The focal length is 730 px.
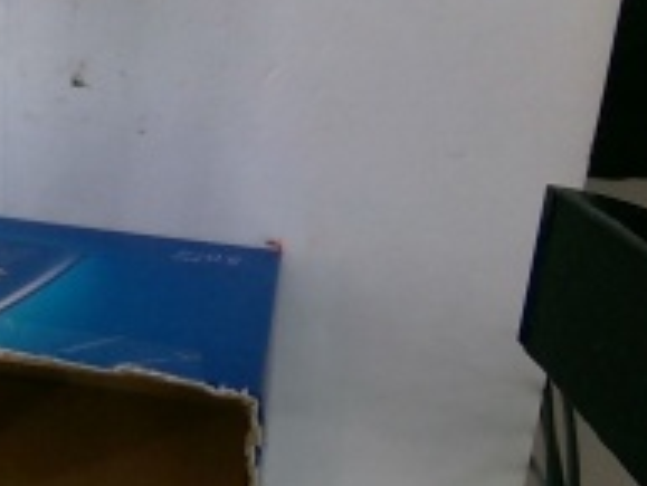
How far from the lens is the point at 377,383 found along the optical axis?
413mm

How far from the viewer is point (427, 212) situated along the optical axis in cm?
38.9

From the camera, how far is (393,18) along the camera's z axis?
1.191 feet

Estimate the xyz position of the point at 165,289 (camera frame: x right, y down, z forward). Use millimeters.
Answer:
(-68, 20, 309)

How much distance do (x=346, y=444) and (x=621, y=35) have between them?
29.7 cm

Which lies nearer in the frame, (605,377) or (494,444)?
(605,377)

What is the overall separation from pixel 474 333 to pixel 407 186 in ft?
0.284

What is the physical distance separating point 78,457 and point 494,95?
0.268 m

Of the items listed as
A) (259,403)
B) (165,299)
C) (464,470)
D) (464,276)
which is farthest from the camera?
(464,470)

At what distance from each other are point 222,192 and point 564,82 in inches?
6.85

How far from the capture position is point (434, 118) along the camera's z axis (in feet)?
1.235

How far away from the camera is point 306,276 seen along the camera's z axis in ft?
1.300

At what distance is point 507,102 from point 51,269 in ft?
0.763

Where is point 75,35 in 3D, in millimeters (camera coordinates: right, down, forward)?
(-128, -109, 359)

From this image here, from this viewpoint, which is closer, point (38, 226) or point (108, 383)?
point (38, 226)

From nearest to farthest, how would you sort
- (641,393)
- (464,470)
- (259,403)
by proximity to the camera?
(641,393) < (259,403) < (464,470)

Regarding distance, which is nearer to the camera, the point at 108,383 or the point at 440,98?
the point at 440,98

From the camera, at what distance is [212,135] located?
37.5 centimetres

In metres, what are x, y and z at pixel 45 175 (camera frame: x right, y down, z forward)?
(-0.152, -0.037, 0.378)

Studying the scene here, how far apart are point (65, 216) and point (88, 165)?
0.105 feet

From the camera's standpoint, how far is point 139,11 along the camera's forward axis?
0.358 metres

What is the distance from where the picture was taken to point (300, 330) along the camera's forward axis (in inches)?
15.90

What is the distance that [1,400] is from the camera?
37.7 cm
